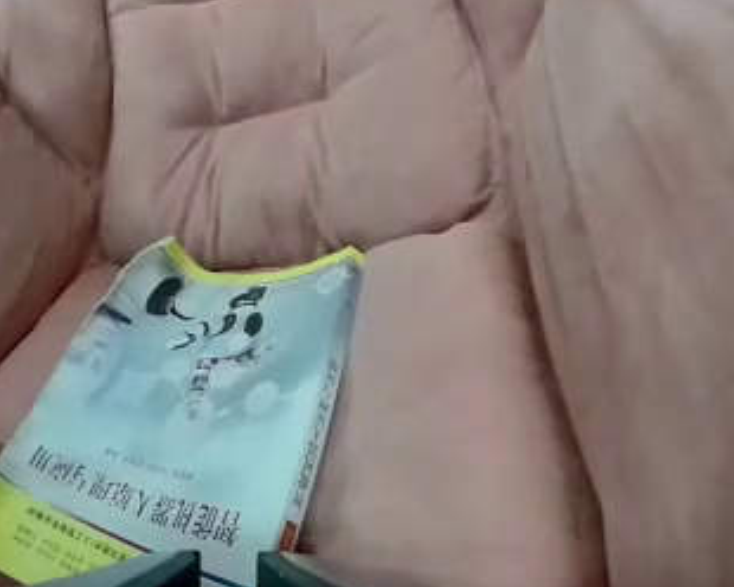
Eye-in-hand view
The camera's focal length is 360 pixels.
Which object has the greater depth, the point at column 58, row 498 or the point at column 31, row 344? the point at column 31, row 344
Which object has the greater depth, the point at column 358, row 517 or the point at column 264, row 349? the point at column 264, row 349
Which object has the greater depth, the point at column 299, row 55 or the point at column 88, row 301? the point at column 299, row 55
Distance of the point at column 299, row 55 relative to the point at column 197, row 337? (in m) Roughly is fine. 0.25 m
